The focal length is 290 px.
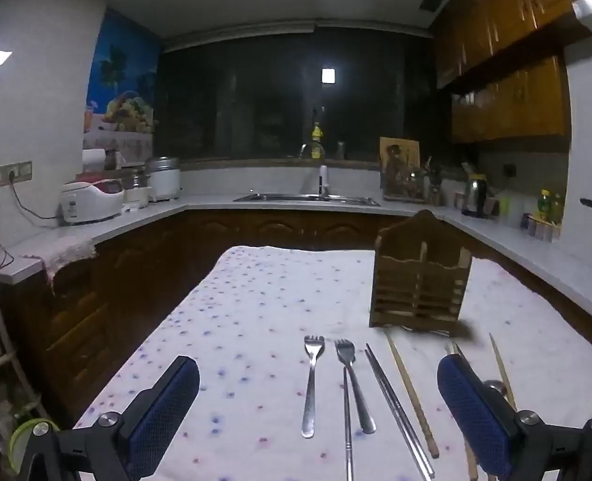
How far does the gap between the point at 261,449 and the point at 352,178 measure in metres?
1.922

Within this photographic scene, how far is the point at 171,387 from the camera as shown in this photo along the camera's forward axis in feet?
0.257

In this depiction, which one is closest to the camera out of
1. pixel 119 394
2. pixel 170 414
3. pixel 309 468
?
pixel 170 414

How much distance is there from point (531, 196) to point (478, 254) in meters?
0.775

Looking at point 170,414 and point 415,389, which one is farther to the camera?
point 415,389

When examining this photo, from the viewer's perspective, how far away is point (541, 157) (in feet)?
3.777

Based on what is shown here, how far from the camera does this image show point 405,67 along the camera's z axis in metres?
1.891

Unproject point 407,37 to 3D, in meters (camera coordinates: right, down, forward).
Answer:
(0.845, -1.706, 1.806)

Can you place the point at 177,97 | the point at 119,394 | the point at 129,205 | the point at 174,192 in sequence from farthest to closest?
the point at 177,97
the point at 174,192
the point at 129,205
the point at 119,394

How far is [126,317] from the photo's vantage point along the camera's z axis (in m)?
1.066

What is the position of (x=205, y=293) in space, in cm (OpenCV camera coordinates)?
(-18.3, 10.3, 55.7)

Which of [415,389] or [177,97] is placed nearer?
[415,389]

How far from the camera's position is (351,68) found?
1.962 m

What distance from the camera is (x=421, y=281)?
0.401 meters

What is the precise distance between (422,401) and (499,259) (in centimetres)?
80.9

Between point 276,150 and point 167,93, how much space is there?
1.174m

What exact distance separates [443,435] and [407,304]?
224mm

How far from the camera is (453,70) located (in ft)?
4.863

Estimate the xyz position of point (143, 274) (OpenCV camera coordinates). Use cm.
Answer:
(-72.0, 13.9, 121.7)

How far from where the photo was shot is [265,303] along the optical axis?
1.710 feet

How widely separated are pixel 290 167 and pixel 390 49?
1303mm

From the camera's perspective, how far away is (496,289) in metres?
0.563
